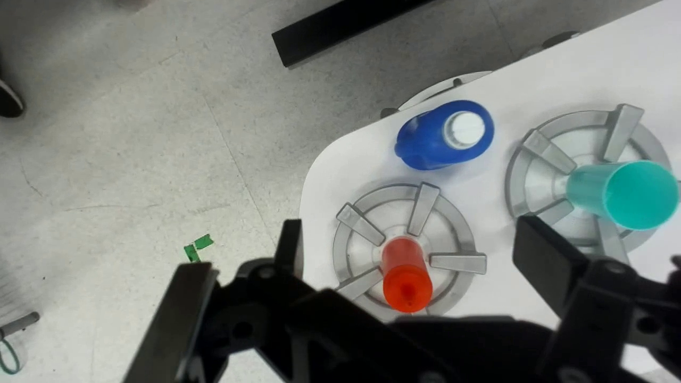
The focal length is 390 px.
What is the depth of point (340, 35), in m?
0.795
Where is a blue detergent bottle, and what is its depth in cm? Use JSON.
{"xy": [445, 136], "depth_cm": 24.8}
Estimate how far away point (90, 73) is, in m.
0.890
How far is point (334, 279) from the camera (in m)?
0.383
